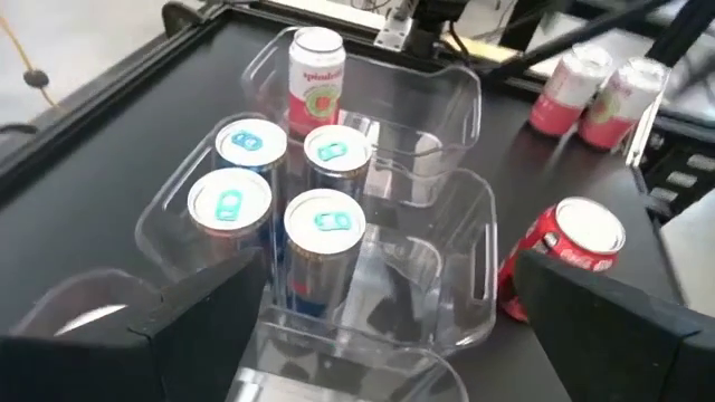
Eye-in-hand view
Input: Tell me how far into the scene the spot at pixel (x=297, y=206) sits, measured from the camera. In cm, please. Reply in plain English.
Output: The spot at pixel (x=297, y=206) lies at roughly 23.4 cm from the camera.
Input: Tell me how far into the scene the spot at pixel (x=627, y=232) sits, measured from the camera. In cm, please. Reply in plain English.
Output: The spot at pixel (x=627, y=232) lies at roughly 45.6 cm from the camera.
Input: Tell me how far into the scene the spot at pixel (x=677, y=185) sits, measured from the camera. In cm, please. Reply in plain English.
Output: The spot at pixel (x=677, y=185) lies at roughly 67.9 cm from the camera.
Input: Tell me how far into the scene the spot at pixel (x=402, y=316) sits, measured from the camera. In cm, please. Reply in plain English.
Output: The spot at pixel (x=402, y=316) lies at roughly 34.2 cm from the camera.
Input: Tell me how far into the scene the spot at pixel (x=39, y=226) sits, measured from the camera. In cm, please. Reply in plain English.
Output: The spot at pixel (x=39, y=226) lies at roughly 35.1 cm from the camera.
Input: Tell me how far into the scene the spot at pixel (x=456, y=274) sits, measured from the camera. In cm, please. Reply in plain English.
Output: The spot at pixel (x=456, y=274) lies at roughly 33.4 cm from the camera.
